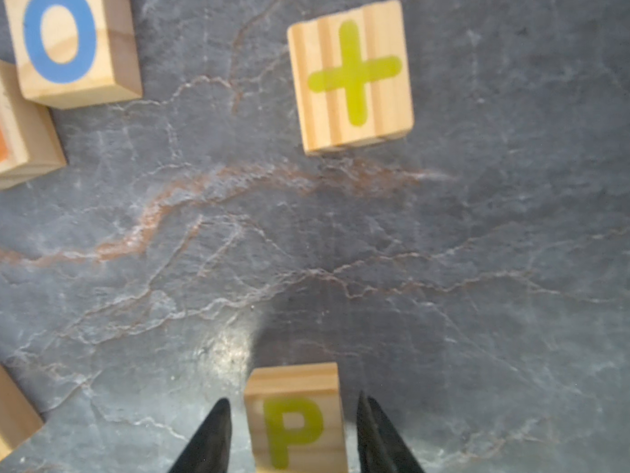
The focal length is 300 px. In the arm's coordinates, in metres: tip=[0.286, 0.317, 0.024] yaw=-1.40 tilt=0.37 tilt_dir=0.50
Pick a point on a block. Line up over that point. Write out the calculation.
Block: pixel (349, 53)
Where the gripper would land: (293, 418)
Offset right in the image ≈ 0.014 m
Offset up in the image ≈ 0.098 m
Image right, in the arm's axes = (cos(yaw), sin(yaw)) = (cos(-1.40), sin(-1.40)) = (0.170, -0.985)
Image up, in the arm's axes = (-sin(yaw), cos(yaw)) = (0.985, 0.170)
Move = offset right × image right + offset up × image up = 0.014 × (0.170, -0.985) + 0.098 × (0.985, 0.170) = (0.099, 0.003) m
New position = tip + move = (0.286, 0.317) + (0.099, 0.003) = (0.385, 0.320) m
Distance to move = √(0.099² + 0.003²) = 0.099 m
Already lined up (within 0.02 m)? 0.099 ≥ 0.02, so no
